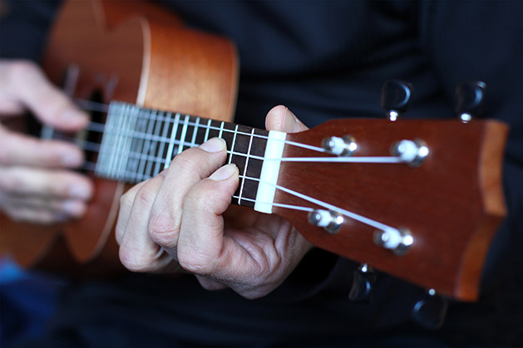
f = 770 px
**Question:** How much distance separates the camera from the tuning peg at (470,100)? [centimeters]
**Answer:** About 31 cm.

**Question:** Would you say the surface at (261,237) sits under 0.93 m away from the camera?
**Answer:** Yes.

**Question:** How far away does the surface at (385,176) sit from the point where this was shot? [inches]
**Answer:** Approximately 12 in.

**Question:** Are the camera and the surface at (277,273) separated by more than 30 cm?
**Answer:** Yes.

